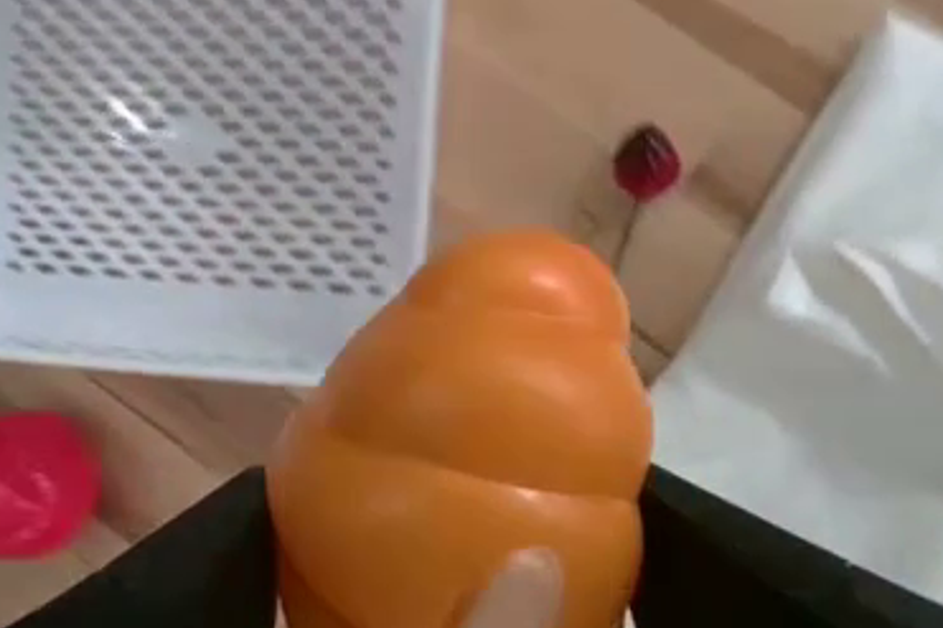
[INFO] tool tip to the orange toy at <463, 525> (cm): 2.9
